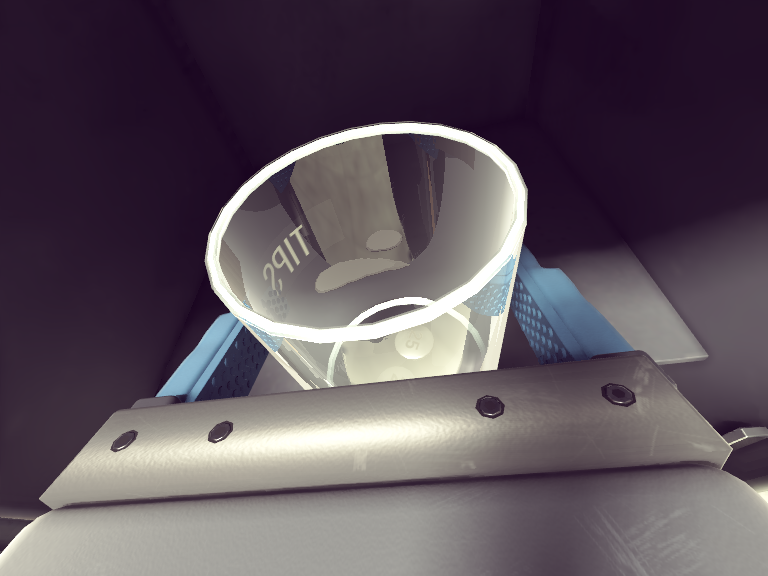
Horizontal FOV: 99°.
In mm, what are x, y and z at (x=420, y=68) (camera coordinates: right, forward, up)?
(38, 342, 228)

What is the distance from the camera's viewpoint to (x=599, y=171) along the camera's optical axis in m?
0.27

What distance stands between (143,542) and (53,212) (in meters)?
0.23

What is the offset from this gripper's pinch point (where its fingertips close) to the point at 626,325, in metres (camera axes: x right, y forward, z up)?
(0.152, 0.055, -0.029)

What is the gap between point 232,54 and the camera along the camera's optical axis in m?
0.33

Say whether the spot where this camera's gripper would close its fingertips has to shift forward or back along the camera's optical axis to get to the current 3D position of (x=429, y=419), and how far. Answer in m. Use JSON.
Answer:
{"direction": "back", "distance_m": 0.096}

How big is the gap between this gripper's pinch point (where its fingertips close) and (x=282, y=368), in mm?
126

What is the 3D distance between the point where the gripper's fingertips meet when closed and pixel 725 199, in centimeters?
17.5

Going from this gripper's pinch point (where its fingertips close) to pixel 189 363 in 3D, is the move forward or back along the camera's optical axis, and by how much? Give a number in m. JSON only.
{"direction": "back", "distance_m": 0.048}

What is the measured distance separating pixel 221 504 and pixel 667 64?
28.1 centimetres

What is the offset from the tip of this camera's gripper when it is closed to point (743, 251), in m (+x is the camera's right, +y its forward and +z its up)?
(0.173, 0.007, 0.013)

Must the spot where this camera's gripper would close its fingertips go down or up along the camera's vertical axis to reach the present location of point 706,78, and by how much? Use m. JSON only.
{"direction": "up", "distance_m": 0.100}

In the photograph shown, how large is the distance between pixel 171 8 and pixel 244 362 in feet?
1.19

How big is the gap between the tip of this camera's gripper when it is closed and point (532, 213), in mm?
193

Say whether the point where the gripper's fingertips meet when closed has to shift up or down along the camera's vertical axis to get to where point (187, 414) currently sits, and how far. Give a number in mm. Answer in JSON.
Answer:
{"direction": "down", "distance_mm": 31}

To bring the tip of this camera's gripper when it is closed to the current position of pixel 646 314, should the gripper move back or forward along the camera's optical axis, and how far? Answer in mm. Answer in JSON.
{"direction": "forward", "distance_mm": 57}

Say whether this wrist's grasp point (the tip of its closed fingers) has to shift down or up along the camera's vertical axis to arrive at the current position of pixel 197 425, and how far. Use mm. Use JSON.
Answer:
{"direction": "down", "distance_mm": 32}

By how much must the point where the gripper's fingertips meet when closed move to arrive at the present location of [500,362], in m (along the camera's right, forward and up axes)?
(0.073, 0.055, -0.052)

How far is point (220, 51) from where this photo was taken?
12.79 inches

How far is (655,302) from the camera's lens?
0.702 ft
